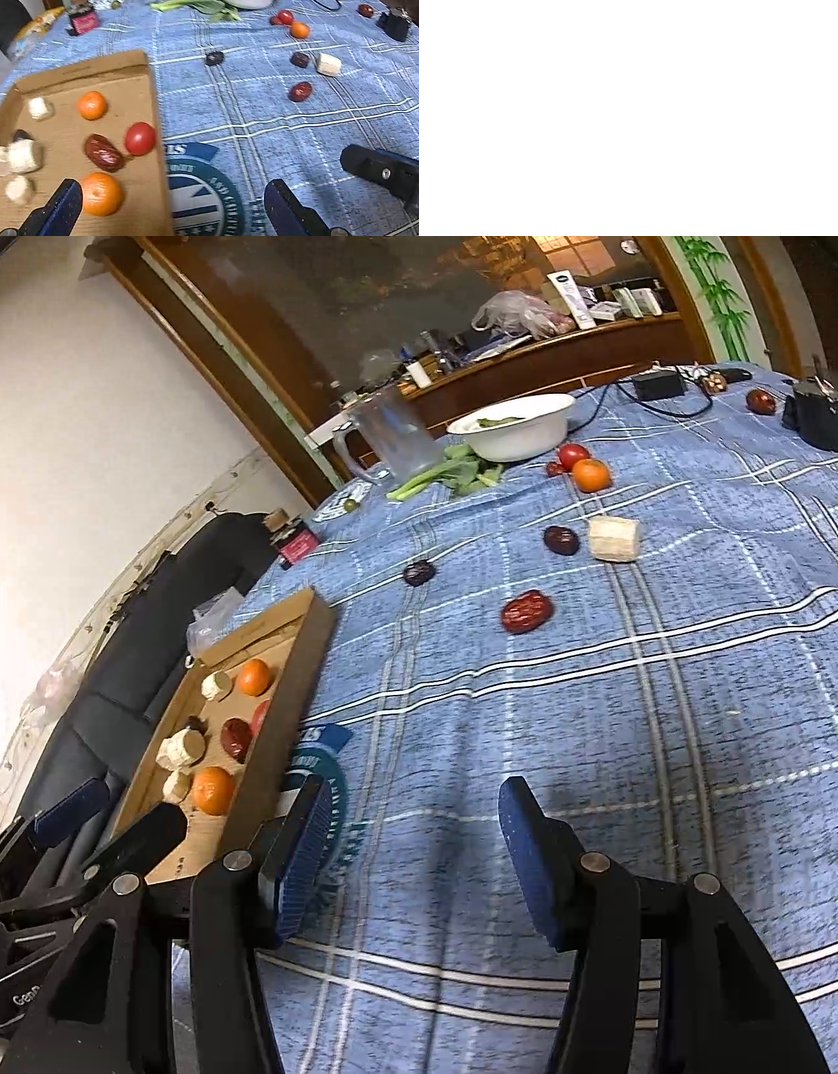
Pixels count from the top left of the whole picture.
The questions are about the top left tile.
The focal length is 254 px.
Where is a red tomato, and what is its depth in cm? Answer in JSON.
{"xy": [140, 137], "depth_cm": 22.9}
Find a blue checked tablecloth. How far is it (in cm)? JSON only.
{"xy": [360, 131], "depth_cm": 22.8}
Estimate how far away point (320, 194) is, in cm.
18.6
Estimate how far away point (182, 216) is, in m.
0.195
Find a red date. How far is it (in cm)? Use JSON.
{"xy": [104, 152], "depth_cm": 22.1}
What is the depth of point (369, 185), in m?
0.180
